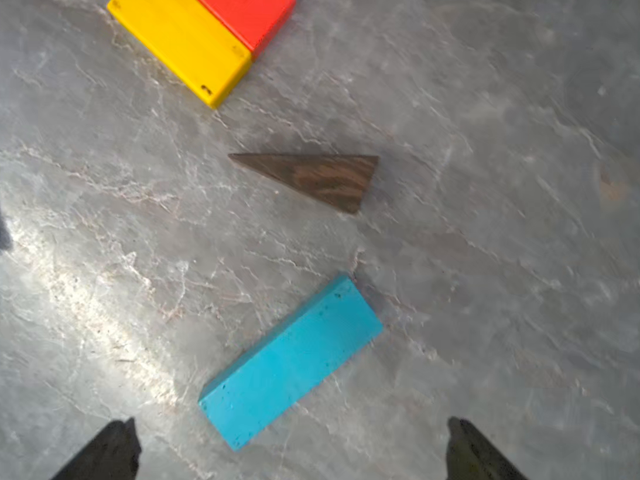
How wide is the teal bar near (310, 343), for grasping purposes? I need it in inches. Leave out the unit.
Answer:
1.3
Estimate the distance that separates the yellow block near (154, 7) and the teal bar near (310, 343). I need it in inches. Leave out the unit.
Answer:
6.2
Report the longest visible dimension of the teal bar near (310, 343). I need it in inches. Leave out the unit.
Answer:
3.5
